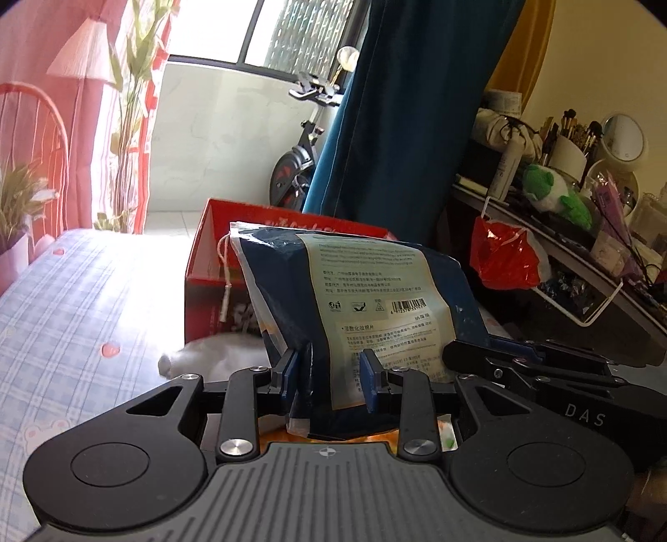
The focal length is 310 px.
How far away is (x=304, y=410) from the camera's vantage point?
0.466 ft

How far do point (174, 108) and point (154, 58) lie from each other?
1.114m

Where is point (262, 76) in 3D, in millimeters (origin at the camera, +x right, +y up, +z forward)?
(-445, 1375, 1737)

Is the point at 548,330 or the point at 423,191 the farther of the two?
the point at 548,330

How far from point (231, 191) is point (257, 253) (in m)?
2.108

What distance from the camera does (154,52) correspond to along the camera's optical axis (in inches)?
23.81

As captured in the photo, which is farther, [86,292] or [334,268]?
[86,292]

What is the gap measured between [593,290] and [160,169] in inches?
86.81

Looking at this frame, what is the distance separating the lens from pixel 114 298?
1.217ft

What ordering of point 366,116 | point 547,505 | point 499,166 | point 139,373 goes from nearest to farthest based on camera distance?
point 547,505
point 139,373
point 366,116
point 499,166

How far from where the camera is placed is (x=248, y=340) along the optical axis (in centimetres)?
26.1

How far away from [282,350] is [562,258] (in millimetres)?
621

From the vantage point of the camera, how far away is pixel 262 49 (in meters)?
1.697

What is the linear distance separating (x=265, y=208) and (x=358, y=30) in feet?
7.893

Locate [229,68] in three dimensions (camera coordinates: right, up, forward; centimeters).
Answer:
(-65.0, 140.6, 162.9)

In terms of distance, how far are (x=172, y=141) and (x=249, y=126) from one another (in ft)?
1.747

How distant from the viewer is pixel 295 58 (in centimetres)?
187.6

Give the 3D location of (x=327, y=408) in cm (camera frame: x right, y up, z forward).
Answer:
(0.0, -6.3, 14.6)

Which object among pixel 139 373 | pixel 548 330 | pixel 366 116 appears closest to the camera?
pixel 139 373

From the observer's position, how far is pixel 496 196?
0.640 m

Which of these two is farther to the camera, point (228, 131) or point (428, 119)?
point (228, 131)

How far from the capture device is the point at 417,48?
466 millimetres

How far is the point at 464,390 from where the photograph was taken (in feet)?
0.279
